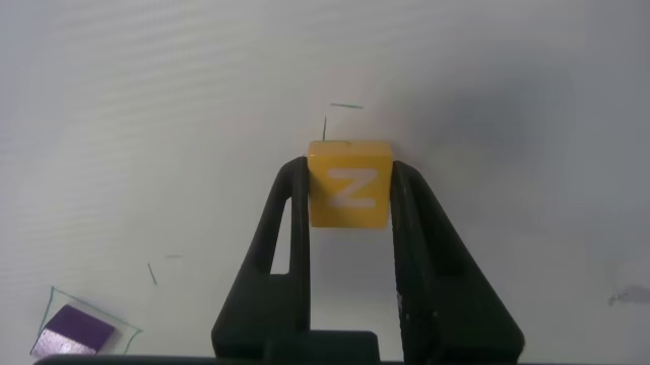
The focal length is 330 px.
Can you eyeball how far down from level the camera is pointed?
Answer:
Approx. 65°
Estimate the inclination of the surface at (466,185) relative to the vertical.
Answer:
Approx. 90°
